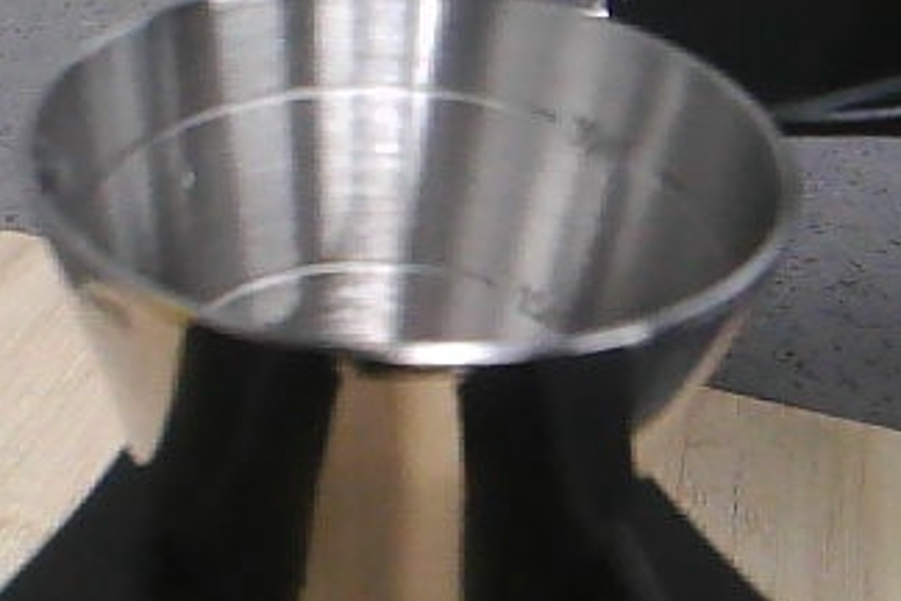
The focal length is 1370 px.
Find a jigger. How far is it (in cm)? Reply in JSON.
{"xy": [404, 240], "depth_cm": 10.8}
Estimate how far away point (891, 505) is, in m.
0.306
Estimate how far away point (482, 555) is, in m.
0.076
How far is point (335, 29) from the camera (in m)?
0.101
